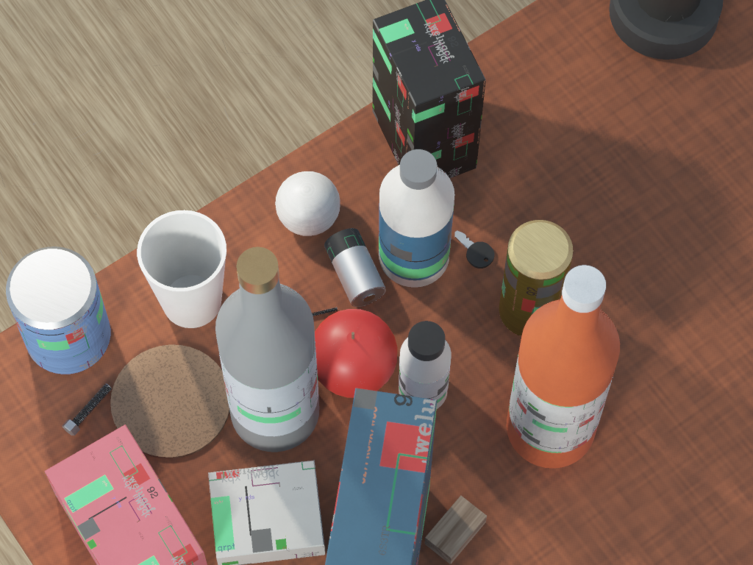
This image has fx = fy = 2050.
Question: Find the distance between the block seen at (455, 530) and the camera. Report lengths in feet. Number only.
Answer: 5.5

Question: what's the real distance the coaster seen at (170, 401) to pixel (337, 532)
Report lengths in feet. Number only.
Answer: 1.0

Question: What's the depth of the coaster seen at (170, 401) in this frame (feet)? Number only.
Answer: 5.7

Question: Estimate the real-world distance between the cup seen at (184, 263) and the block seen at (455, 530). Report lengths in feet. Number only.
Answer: 1.1

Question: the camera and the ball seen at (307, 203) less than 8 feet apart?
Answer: yes

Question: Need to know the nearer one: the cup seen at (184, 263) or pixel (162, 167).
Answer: cup seen at (184, 263)

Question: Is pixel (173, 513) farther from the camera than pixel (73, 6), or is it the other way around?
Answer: pixel (73, 6)

